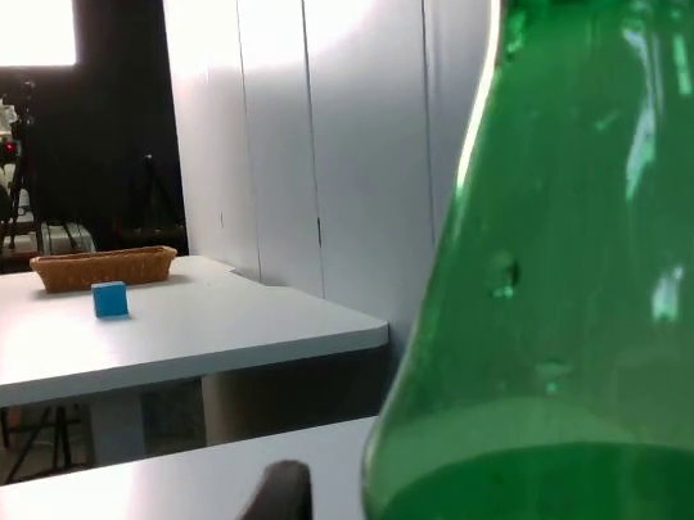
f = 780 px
**What depth does the camera see the spot at pixel x=643, y=277 at? Use a full sentence.**
The spot at pixel x=643, y=277 has a depth from the camera of 0.08 m.

**Which is the more distant of the spot at pixel x=7, y=448 and the spot at pixel x=680, y=215? Use a full sentence.**
For the spot at pixel x=7, y=448 versus the spot at pixel x=680, y=215, the deeper object is the spot at pixel x=7, y=448.

**what is distance of the spot at pixel x=405, y=153 to the camera
Use a full sentence.**
In this image, the depth of the spot at pixel x=405, y=153 is roughly 0.96 m.

**The spot at pixel x=404, y=208 is how far from the camera? Use a full sentence.**
The spot at pixel x=404, y=208 sits 0.98 m from the camera.

**Is the distance from the camera to the spot at pixel x=212, y=16 greater than the distance to the spot at pixel x=638, y=384? Answer yes or no.**
Yes

**I need the actual distance from the spot at pixel x=405, y=153 to the spot at pixel x=7, y=448, not the on-screen one. Use a full sentence.**
The distance from the spot at pixel x=405, y=153 to the spot at pixel x=7, y=448 is 2.41 m.

**Estimate the true distance between the spot at pixel x=643, y=277 and the spot at pixel x=212, y=16. Use a full sentence.**
A string stretched from the spot at pixel x=643, y=277 to the spot at pixel x=212, y=16 would measure 1.90 m.

**If I drew a straight line from the spot at pixel x=638, y=384 to the spot at pixel x=404, y=208, how long would it be? Use a full sentence.**
The estimated distance from the spot at pixel x=404, y=208 to the spot at pixel x=638, y=384 is 0.91 m.

